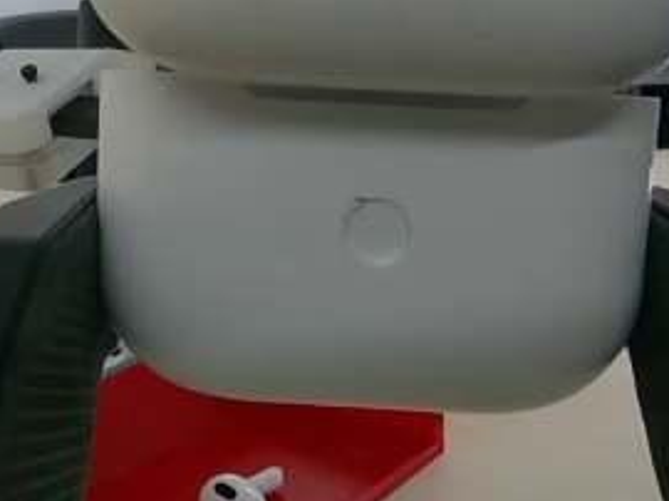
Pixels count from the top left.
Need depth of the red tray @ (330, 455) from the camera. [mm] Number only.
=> 332
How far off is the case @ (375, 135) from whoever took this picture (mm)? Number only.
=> 84
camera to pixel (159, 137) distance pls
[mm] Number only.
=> 85
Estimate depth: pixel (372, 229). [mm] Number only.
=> 86
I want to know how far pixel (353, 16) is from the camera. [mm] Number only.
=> 74
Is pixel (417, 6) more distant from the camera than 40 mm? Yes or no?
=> Yes.
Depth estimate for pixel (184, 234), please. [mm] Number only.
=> 87
